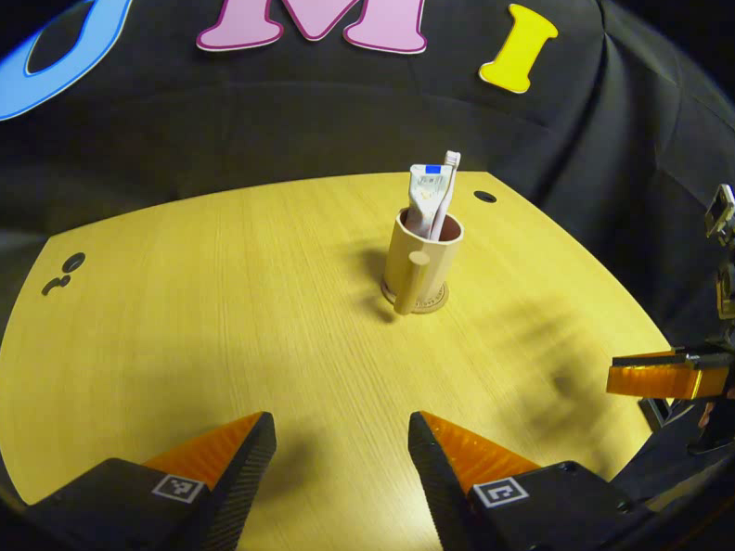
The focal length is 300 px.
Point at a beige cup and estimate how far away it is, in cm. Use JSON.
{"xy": [411, 279], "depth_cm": 29.9}
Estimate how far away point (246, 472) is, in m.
0.086
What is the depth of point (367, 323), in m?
0.347
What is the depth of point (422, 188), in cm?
28.2
